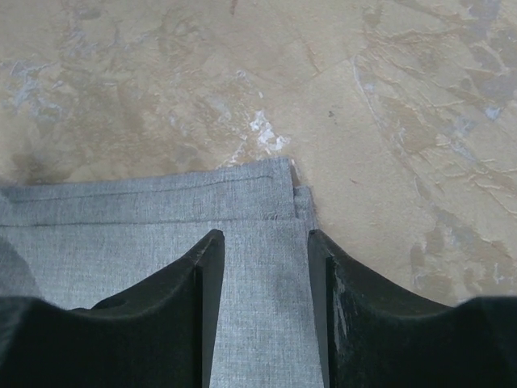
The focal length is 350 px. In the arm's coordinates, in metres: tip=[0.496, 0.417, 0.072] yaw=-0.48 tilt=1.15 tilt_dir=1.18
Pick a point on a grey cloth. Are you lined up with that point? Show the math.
Grey cloth: at (109, 229)
Where the gripper would land if lowered vertically: (284, 248)
Error right in the image ~ -0.112 m
Error up in the image ~ 0.014 m
Image right, in the arm's axes = (cos(yaw), sin(yaw)) = (cos(-0.48), sin(-0.48)) = (0.887, -0.462)
Image up, in the arm's axes = (-sin(yaw), cos(yaw)) = (0.462, 0.887)
Move = error right * image right + error up * image up = -0.112 * (0.887, -0.462) + 0.014 * (0.462, 0.887) = (-0.093, 0.064) m
Target = tip + move = (0.496, 0.417) + (-0.093, 0.064) = (0.403, 0.481) m
Distance to move = sqrt((-0.093)**2 + 0.064**2) = 0.113 m
Lined up (within 0.02 m)? 0.113 >= 0.02, so no
